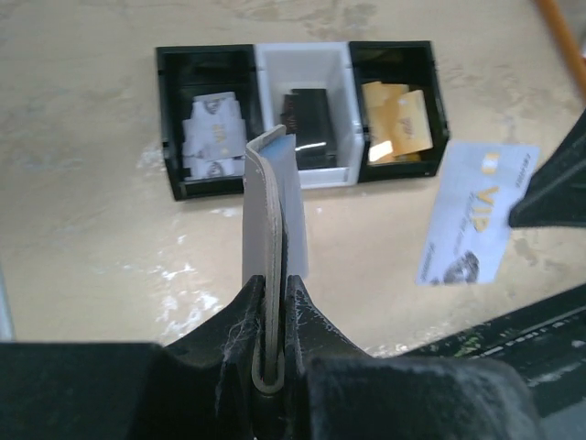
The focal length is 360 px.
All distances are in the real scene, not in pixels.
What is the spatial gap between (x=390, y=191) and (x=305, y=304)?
17.38 inches

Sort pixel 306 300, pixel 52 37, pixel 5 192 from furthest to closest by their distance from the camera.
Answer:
1. pixel 52 37
2. pixel 5 192
3. pixel 306 300

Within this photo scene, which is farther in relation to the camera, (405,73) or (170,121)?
(405,73)

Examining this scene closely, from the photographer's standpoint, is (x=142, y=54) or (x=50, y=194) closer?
(x=50, y=194)

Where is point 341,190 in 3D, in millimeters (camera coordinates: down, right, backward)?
(-47, 64, -515)

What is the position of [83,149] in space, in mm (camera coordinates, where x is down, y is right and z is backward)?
(-97, -285, -469)

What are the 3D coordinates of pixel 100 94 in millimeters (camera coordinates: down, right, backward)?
(-176, -271, -484)

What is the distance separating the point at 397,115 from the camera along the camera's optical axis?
507mm

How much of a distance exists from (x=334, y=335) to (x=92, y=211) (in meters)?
0.47

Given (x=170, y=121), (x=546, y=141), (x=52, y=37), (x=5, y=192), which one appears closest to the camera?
(x=170, y=121)

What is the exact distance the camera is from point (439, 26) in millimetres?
582

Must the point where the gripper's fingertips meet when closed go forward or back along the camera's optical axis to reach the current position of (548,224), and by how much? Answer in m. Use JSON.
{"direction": "forward", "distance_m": 0.048}

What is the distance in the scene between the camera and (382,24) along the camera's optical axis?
1.860 ft

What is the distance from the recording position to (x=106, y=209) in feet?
1.52

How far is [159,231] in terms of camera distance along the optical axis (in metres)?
0.47

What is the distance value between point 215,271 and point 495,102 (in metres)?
0.52

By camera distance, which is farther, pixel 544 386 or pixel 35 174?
pixel 544 386

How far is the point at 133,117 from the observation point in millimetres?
485

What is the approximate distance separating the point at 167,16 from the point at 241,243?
34.9cm

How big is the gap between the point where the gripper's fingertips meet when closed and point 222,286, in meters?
0.34

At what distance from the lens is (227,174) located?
47.4 centimetres

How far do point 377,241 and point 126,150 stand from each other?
0.37 metres

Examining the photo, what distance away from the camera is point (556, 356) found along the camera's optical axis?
522 mm

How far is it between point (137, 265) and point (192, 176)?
0.14 m

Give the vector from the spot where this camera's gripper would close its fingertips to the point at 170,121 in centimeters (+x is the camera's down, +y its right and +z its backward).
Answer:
(-14.5, -14.2, -27.1)

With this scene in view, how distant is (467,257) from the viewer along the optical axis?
0.20 meters

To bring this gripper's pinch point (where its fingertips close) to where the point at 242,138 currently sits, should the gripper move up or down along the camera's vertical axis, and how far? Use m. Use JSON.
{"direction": "up", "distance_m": 0.139}
